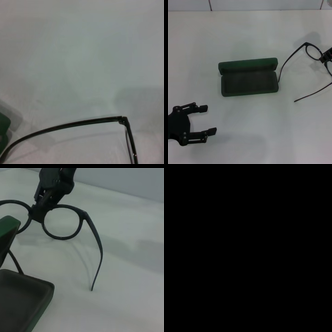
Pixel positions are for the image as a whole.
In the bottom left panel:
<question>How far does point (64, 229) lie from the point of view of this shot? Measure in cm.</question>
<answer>58 centimetres</answer>
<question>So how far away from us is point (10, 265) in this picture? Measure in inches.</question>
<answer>17 inches</answer>
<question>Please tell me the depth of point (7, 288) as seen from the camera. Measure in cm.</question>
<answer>37 centimetres</answer>
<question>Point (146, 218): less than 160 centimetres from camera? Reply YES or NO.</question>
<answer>YES</answer>
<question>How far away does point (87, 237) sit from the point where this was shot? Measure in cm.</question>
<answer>57 centimetres</answer>
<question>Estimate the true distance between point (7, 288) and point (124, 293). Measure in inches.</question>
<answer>5 inches</answer>
